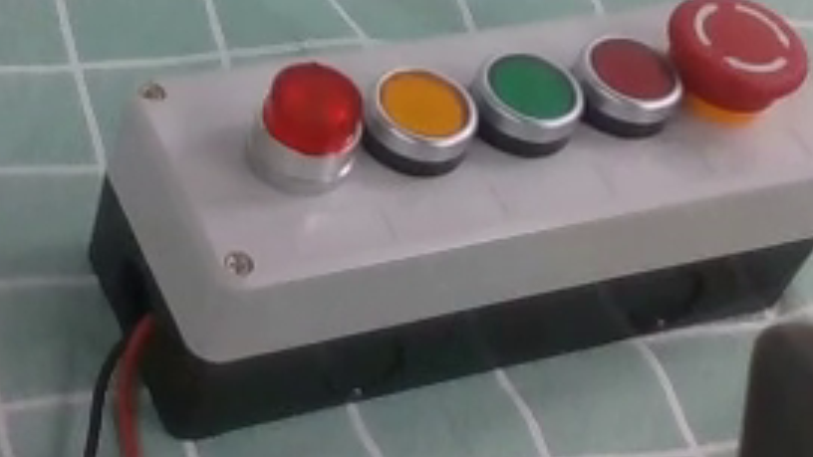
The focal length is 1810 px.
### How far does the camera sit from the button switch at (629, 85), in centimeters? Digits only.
48.5

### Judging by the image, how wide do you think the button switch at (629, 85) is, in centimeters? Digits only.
2.7

